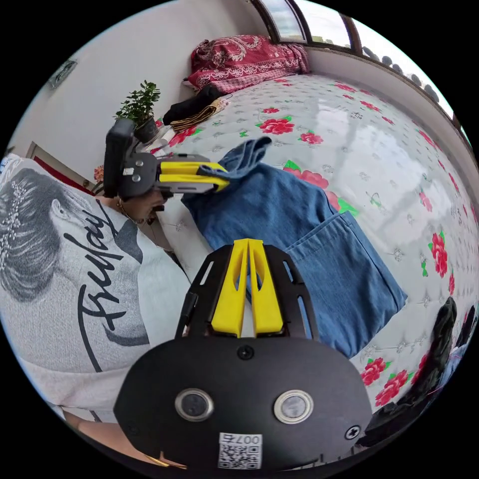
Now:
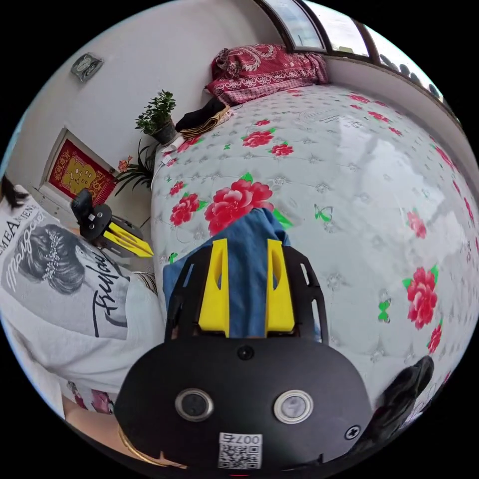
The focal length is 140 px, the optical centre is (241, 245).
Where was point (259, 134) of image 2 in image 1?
[276, 122]
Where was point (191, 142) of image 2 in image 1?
[186, 134]
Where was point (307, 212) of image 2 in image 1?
[364, 199]
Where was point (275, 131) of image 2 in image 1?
[292, 120]
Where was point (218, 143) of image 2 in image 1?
[228, 131]
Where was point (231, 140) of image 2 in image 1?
[244, 127]
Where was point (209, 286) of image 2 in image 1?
moved
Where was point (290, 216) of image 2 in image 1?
[353, 203]
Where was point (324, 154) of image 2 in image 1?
[351, 145]
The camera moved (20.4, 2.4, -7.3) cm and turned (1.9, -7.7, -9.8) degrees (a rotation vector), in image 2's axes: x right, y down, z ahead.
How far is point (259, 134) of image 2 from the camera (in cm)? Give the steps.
Same point in image 1: (276, 122)
Lens distortion: too large to triangulate
Depth by eye ≈ 49.2 cm
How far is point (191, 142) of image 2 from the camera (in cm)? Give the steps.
Same point in image 1: (186, 134)
Lens distortion: too large to triangulate
Depth by eye ≈ 71.5 cm
